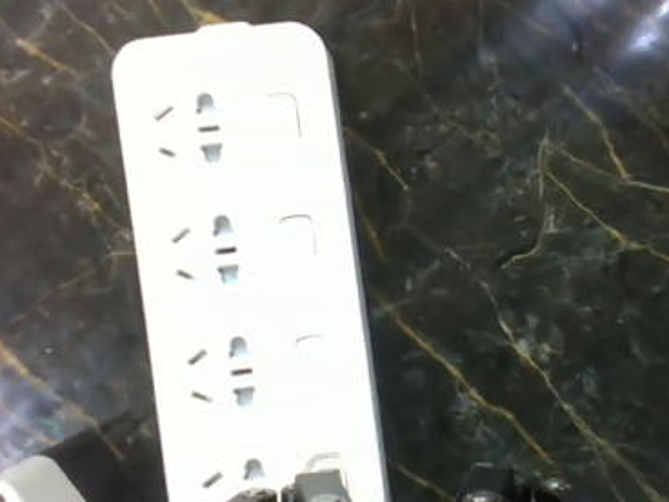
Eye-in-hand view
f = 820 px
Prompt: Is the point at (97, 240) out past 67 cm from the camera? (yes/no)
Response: No.

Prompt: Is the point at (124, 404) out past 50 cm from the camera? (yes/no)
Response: No.

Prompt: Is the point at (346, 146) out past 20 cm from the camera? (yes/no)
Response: Yes.

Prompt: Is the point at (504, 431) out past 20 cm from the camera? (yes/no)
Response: Yes.

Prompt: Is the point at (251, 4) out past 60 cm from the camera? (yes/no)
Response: No.

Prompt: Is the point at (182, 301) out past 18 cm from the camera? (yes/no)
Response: Yes.

